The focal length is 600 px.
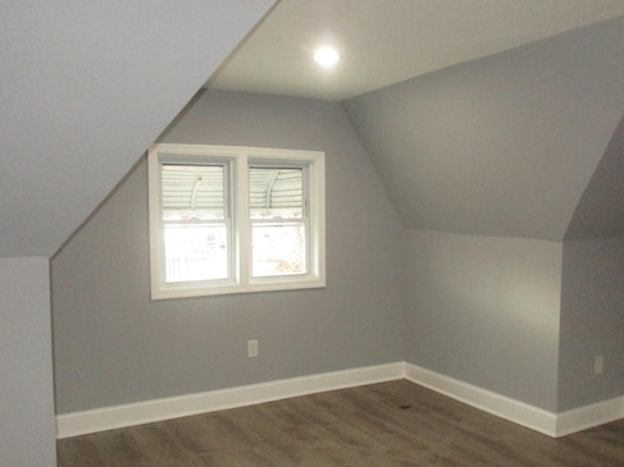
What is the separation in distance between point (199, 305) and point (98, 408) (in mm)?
986

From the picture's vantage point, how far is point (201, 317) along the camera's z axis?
4431 mm

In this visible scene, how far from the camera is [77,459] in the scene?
362 cm

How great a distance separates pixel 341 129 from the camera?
4.93 m

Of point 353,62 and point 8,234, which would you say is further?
point 353,62

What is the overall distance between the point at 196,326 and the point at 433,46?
2.55 metres

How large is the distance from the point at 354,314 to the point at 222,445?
1.70 m

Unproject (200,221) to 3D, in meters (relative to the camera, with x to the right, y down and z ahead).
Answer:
(-0.84, -0.09, 4.54)

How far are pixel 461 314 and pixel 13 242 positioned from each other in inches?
135

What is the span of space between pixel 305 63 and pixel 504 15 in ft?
4.07

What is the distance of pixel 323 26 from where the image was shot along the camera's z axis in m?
2.91

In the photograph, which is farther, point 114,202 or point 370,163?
point 370,163

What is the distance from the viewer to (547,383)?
4.05 meters

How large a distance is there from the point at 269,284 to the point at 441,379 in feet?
5.35

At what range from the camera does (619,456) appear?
366 cm

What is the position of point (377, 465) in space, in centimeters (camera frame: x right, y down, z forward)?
(39, 140, 356)

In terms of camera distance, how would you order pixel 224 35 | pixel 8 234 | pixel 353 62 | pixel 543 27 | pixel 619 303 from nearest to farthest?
pixel 224 35 → pixel 8 234 → pixel 543 27 → pixel 353 62 → pixel 619 303

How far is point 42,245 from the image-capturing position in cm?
233

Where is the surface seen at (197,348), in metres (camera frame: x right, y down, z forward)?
(-0.84, 0.85, 4.42)

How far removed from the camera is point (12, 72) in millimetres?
1664

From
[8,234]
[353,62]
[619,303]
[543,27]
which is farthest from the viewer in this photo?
[619,303]

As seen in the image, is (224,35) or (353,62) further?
(353,62)

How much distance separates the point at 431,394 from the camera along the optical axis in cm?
484
